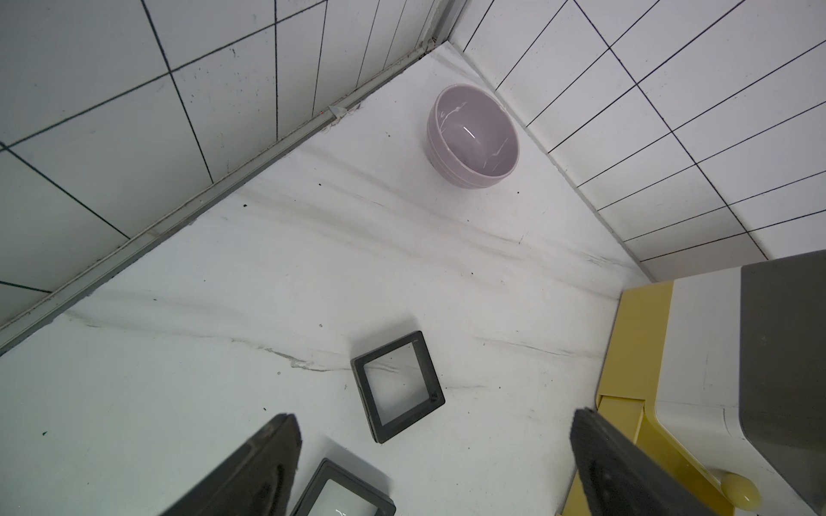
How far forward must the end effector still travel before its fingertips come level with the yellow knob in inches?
roughly 3.9 inches
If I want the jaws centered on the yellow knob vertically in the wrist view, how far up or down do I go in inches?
down: 9.6 inches
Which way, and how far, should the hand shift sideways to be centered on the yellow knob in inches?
right: 12.7 inches
